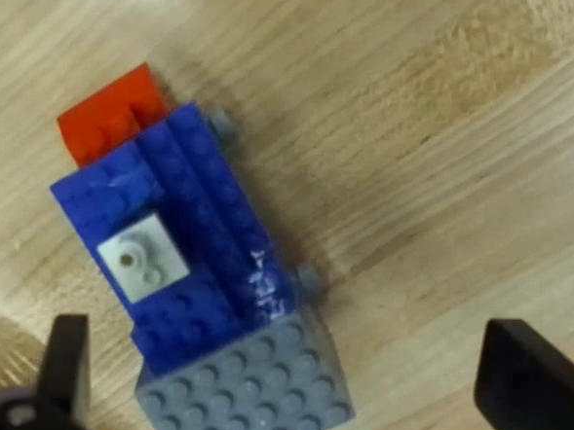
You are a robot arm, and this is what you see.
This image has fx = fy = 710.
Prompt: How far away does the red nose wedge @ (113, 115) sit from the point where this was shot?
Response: The red nose wedge @ (113, 115) sits 0.199 meters from the camera.

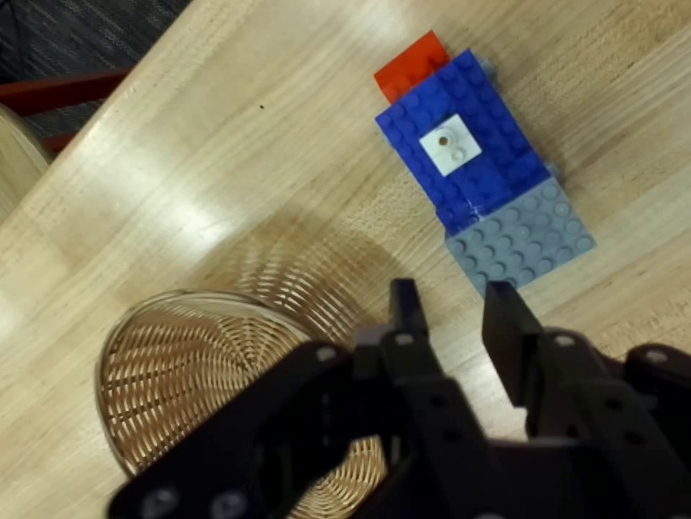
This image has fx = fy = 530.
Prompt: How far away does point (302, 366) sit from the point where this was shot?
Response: Point (302, 366) sits 0.113 meters from the camera.

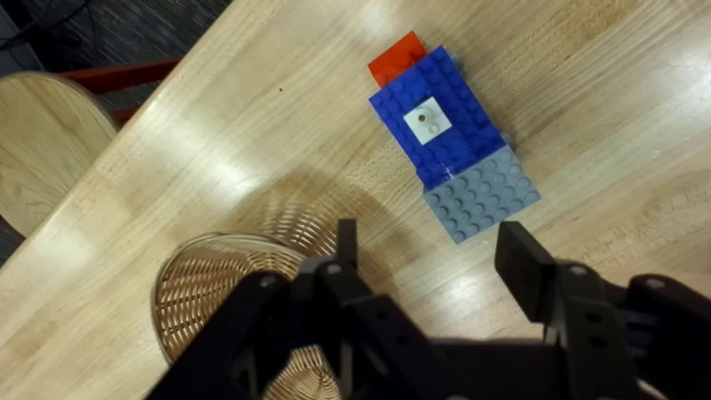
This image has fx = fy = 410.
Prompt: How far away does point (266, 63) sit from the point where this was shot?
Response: Point (266, 63) sits 0.262 meters from the camera.

